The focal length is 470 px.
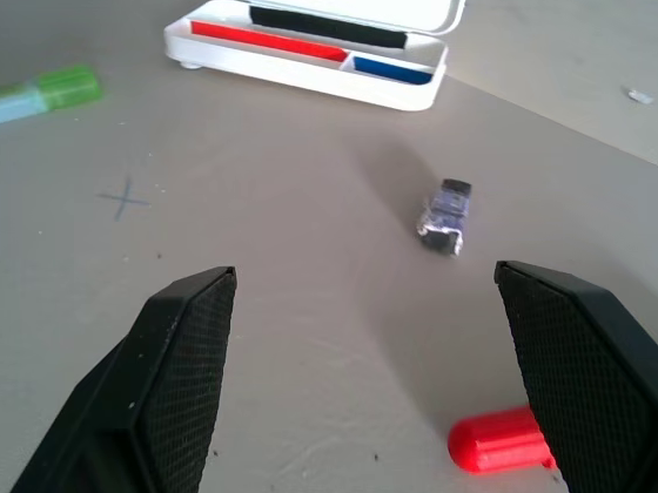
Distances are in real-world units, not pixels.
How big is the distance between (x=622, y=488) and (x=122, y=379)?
7.0cm

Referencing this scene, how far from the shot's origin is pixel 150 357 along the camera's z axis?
6.6 cm

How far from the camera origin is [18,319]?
20.7cm

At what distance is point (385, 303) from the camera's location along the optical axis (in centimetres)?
21.9

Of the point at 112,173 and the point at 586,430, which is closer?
the point at 586,430

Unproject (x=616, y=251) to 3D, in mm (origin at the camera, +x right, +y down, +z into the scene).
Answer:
(151, 3, 242)

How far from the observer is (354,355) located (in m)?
0.202

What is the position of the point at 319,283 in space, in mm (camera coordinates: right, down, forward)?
(-5, 18, 225)

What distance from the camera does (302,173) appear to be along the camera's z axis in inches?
10.93

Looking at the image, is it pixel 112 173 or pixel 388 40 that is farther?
pixel 388 40

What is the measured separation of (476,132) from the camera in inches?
12.12

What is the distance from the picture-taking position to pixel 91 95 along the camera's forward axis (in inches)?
12.25

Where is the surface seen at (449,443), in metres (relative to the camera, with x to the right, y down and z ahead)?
(0.045, 0.074, 0.175)

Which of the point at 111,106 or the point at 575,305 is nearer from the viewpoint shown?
the point at 575,305

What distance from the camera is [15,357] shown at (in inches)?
7.73

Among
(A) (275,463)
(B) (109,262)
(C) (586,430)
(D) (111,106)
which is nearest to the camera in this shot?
(C) (586,430)

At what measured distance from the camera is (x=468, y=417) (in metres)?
0.175

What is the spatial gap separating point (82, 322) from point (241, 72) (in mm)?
206

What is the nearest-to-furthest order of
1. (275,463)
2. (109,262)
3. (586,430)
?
1. (586,430)
2. (275,463)
3. (109,262)

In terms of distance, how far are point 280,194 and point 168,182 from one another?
2.59 inches

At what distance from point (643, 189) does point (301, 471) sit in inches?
10.05

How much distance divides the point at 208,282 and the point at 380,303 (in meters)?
0.140
